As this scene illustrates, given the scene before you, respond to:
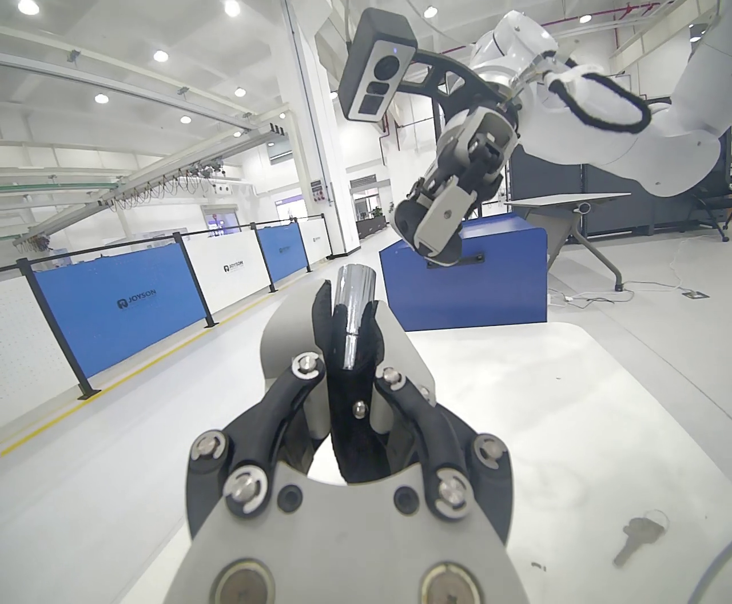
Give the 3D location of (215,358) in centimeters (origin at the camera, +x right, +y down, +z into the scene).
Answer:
(-121.4, 46.3, 243.9)

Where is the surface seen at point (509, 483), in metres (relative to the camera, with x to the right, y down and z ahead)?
(0.039, 0.043, 0.065)

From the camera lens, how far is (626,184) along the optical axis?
2958 millimetres

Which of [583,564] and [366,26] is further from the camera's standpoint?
[583,564]

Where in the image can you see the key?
(640, 535)

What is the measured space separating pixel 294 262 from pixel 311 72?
3261 millimetres

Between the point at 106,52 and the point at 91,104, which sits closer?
the point at 106,52

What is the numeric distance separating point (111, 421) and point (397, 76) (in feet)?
8.047

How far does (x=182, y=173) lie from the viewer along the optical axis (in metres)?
5.721

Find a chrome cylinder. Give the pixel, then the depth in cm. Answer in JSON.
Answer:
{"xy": [354, 304], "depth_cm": 11.8}

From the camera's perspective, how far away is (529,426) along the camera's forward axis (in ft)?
1.181

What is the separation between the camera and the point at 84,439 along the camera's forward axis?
5.234 feet

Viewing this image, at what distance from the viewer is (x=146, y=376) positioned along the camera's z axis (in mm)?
2371

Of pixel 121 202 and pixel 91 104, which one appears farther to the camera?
pixel 121 202

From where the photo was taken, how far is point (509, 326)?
64.5cm

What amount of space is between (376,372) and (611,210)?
14.895ft

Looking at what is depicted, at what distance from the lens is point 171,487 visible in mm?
1128

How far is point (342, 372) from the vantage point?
0.109 meters

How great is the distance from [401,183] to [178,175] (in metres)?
5.369
